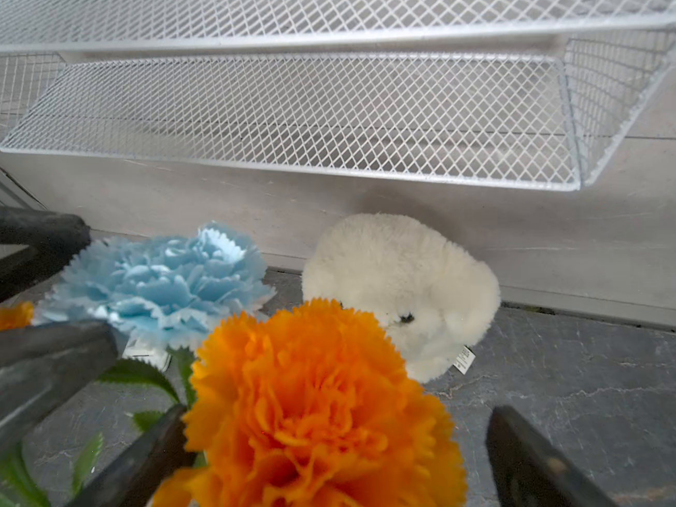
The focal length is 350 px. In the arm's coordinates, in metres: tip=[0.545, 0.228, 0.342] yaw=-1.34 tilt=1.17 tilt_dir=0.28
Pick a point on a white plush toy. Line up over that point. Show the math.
White plush toy: pixel (383, 265)
Going straight down, the gripper lands at: (386, 504)
Gap right in the image: about 0.012 m
Gap up in the image: about 0.117 m
Image right, in the arm's axes = (cos(yaw), sin(yaw)) = (cos(-1.34), sin(-1.34)) = (0.229, -0.973)
Image up, in the arm's axes = (-sin(yaw), cos(yaw)) = (0.973, 0.229)
Move = gap right * image right + gap up * image up = 0.012 * (0.229, -0.973) + 0.117 * (0.973, 0.229) = (0.117, 0.015) m
Goal = tip + move = (0.545, 0.228) + (0.117, 0.015) = (0.662, 0.243) m
Length of the move = sqrt(0.117^2 + 0.015^2) = 0.118 m
Lined up already (within 0.02 m)? 0.118 >= 0.02, so no
